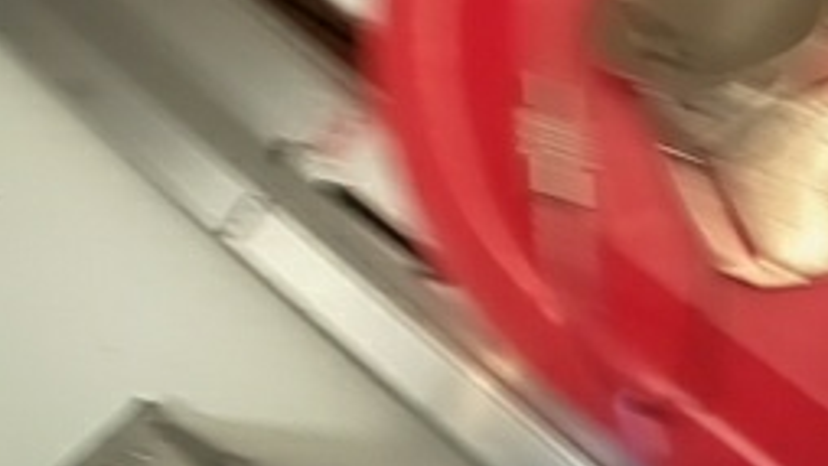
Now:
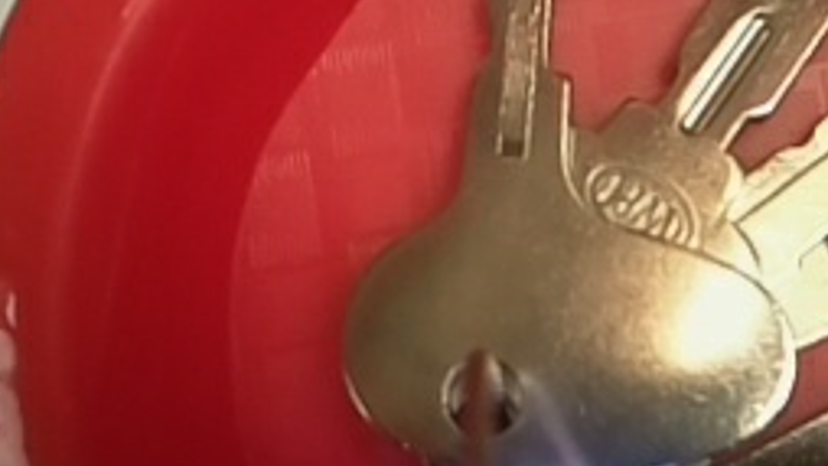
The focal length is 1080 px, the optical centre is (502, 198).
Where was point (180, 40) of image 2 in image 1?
out of view
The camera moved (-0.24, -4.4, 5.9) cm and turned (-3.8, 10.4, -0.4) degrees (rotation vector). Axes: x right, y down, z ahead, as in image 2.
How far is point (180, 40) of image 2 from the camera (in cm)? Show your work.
Match in image 1: out of view, so can't triangulate
Estimated depth ≈ 8.2 cm
